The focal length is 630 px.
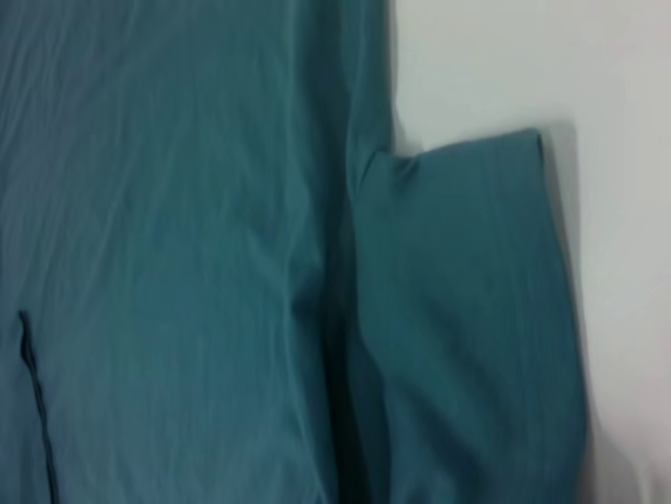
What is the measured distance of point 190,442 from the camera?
348 millimetres

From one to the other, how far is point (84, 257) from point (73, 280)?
0.021 meters

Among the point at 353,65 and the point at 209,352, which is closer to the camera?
the point at 353,65

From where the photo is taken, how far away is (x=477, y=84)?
0.255 m

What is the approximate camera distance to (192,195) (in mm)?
387

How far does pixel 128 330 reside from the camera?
41.5 centimetres

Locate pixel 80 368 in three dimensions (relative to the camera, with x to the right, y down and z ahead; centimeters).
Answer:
(-18.6, 8.0, 45.4)

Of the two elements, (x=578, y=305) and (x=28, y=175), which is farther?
(x=28, y=175)

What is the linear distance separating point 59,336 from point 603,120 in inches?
16.52

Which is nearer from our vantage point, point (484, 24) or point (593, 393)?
point (593, 393)

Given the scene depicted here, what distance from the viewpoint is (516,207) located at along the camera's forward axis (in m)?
0.231

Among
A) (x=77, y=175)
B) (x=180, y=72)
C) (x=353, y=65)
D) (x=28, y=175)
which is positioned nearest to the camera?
(x=353, y=65)

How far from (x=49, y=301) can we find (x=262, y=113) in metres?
0.272

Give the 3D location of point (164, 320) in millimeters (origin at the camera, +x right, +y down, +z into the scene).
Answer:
(-108, 40, 387)

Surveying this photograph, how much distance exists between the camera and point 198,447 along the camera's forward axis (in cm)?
34.2

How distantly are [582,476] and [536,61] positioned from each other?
0.481ft

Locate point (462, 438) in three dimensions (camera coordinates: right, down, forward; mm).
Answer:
(43, 66, 229)

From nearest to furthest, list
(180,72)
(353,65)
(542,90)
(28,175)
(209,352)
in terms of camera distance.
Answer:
1. (542,90)
2. (353,65)
3. (209,352)
4. (180,72)
5. (28,175)

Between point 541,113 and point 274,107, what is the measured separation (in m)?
0.156

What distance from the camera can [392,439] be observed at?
9.86 inches

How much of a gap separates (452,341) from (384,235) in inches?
2.20

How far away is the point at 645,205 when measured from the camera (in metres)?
0.203

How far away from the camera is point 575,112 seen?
0.224 metres
